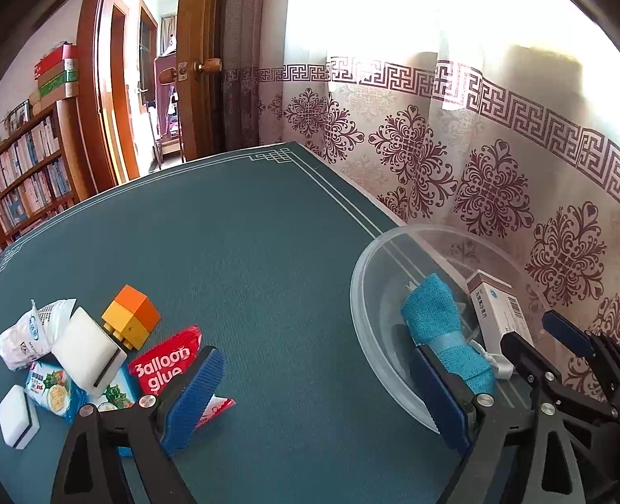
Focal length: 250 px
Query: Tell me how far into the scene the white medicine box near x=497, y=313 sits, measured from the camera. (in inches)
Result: 6.5 in
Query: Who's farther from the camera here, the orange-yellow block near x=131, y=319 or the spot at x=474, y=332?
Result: the spot at x=474, y=332
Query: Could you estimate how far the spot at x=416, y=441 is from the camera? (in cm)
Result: 12.2 cm
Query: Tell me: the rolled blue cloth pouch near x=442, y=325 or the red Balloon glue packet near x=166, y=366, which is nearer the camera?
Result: the red Balloon glue packet
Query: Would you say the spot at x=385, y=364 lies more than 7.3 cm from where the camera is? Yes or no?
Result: yes
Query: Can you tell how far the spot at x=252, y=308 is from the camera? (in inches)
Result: 8.0 in
